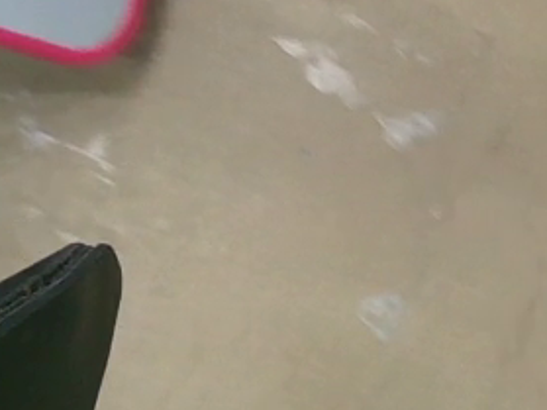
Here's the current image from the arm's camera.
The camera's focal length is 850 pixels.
Guess how far point (379,53) is from the lens.
[a] 321 millimeters [b] 55 millimeters [c] 99 millimeters [d] 178 millimeters
Answer:
[a] 321 millimeters
Guess how far point (51,244) is from the lens.
[a] 3337 millimeters [b] 1536 millimeters [c] 326 millimeters [d] 707 millimeters
Answer:
[c] 326 millimeters
Guess how far point (312,385) is from the lens.
[a] 310 millimeters [b] 110 millimeters [c] 185 millimeters [d] 520 millimeters
Answer:
[a] 310 millimeters
Guess how far point (253,230) is from the lens.
[a] 318 millimeters [b] 676 millimeters
Answer:
[a] 318 millimeters
Guess how far point (108,20) is from the lens.
[a] 2387 millimeters [b] 1200 millimeters [c] 603 millimeters [d] 303 millimeters
Answer:
[d] 303 millimeters
